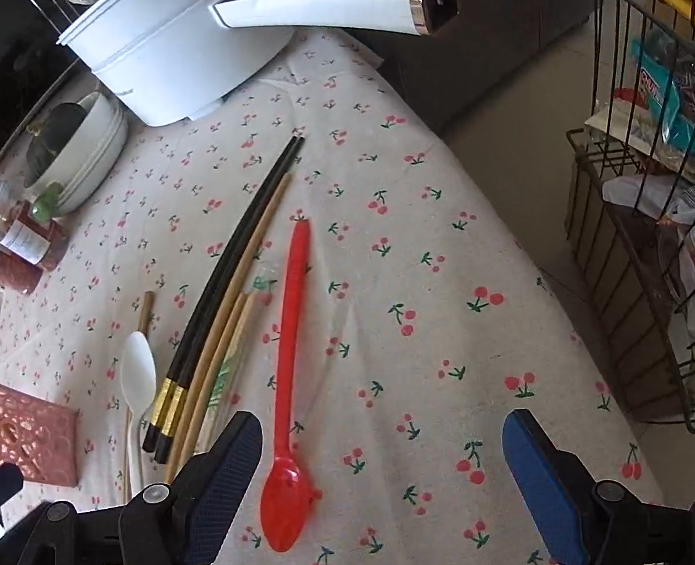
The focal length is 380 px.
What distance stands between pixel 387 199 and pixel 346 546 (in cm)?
19.0

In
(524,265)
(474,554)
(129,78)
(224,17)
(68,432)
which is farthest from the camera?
(129,78)

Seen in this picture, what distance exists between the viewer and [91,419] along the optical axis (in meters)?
0.238

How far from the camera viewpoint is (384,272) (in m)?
0.202

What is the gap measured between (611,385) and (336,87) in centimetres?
44.8

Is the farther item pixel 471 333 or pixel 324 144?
pixel 324 144

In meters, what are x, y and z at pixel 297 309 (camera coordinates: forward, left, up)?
(0.207, 0.028, -0.015)

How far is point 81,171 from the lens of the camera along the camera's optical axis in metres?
0.343

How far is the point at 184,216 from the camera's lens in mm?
290

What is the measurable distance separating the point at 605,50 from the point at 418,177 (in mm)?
861

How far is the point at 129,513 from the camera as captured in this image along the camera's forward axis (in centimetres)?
6.2

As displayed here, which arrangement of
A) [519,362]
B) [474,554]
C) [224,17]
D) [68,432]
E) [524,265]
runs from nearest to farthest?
[474,554] < [519,362] < [524,265] < [68,432] < [224,17]

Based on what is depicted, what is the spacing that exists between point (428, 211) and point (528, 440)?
0.481 ft

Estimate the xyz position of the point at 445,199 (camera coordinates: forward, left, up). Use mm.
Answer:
(209, -55, 48)

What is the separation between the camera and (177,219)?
293 millimetres

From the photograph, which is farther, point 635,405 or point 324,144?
point 635,405

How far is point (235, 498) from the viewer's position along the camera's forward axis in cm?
8.7

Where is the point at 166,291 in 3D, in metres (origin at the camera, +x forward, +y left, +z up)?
(0.261, 0.135, -0.005)

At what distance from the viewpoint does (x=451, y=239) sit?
0.195m

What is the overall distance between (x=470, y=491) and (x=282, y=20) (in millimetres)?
313

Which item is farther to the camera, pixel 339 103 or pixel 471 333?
pixel 339 103

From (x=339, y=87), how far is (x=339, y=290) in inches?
7.57

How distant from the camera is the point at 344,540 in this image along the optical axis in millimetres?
146
